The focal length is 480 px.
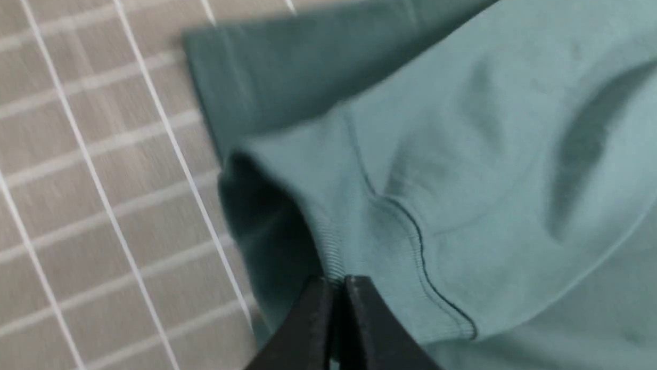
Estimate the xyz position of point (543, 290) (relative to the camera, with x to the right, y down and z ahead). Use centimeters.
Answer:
(12.8, 6.3, 28.7)

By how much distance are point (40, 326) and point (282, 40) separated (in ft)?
0.711

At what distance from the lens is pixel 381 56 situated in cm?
30.5

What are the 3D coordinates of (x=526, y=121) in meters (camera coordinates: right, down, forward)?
(0.119, -0.038, 0.291)

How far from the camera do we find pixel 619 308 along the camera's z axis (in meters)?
0.306

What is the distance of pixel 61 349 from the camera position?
0.269 metres

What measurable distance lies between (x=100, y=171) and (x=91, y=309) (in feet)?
0.258

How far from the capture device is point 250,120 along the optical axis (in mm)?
292

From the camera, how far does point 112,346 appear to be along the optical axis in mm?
273

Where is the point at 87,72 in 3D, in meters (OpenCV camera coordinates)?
(-0.142, -0.066, 0.284)

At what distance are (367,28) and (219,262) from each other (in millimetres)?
171

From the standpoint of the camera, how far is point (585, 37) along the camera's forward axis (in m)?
0.305

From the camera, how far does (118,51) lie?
28.8cm

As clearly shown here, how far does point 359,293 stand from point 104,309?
22.3cm

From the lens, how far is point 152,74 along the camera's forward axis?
28.9cm

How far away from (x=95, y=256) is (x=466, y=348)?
226 millimetres

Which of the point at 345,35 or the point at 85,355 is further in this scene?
the point at 345,35

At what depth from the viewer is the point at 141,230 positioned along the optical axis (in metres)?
0.280

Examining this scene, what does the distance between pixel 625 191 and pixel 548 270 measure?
0.070m
